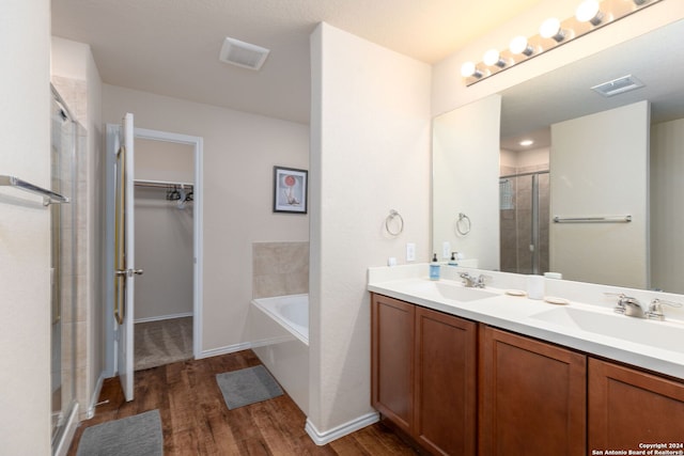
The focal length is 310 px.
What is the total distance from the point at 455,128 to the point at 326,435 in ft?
7.00

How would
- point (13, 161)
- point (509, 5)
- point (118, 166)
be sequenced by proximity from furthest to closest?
point (118, 166) > point (509, 5) > point (13, 161)

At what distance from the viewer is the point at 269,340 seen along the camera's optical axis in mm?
2633

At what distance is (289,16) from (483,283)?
1.94 m

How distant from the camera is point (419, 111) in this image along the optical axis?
2223 millimetres

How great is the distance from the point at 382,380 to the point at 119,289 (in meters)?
1.98

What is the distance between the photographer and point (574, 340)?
104 cm

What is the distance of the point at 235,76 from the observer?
8.03 ft

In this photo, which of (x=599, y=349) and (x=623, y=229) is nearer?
(x=599, y=349)

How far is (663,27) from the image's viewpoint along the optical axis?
4.23 feet

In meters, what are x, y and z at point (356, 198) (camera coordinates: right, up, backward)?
(0.09, 0.19, -1.93)

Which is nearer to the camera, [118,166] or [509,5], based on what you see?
[509,5]

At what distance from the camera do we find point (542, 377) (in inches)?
44.1

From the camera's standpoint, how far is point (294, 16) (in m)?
1.75

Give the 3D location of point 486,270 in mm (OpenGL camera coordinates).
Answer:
(916, -270, -1949)

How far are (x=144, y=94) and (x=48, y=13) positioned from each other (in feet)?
6.11

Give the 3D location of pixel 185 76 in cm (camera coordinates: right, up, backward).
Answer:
(-124, 120, -244)

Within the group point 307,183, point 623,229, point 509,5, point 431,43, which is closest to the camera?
point 623,229

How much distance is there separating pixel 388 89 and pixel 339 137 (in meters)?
0.54

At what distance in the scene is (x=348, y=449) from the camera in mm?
1763

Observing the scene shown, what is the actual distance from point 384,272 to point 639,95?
1522 mm

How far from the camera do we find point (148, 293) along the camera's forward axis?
4051 mm
